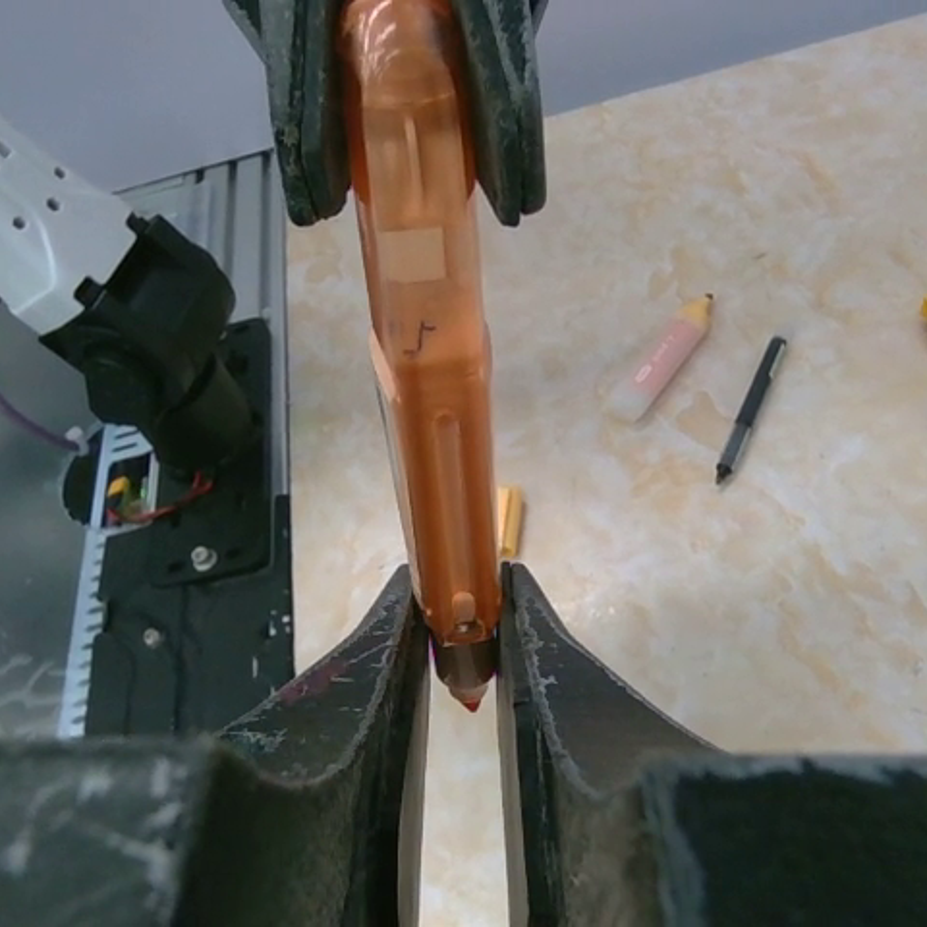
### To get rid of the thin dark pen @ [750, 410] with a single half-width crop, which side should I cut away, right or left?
right

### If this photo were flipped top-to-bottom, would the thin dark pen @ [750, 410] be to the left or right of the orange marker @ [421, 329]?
right

